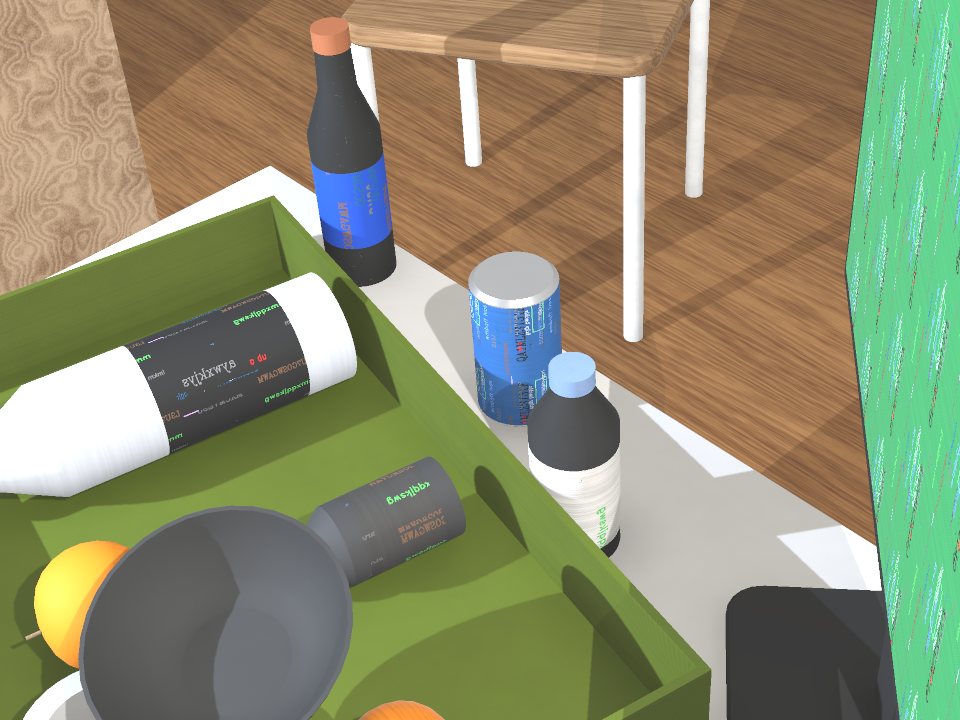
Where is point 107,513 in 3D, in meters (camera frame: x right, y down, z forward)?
(-0.271, 0.112, 1.102)

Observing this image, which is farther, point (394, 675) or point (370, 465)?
point (370, 465)

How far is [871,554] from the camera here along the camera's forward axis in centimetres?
103.1

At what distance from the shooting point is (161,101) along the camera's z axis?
110.09 inches

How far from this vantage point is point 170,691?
0.906 meters

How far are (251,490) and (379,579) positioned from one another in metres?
0.135

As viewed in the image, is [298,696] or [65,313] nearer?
[298,696]

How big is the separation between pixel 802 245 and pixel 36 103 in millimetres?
1225

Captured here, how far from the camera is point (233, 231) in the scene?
127.0 cm

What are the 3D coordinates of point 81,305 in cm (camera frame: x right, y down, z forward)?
(-32.4, -4.4, 123.0)

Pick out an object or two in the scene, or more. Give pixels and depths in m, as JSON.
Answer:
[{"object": "can", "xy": [514, 332], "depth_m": 1.086}, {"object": "bowl", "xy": [218, 622], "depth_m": 0.928}]

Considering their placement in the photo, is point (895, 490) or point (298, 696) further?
point (298, 696)

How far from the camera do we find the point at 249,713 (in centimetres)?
89.2

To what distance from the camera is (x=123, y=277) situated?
123.7 cm

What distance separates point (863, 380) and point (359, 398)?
40.7 cm

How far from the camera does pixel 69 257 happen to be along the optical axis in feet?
5.582

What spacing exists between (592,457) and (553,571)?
0.313 feet

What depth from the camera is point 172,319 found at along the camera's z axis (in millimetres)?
1274
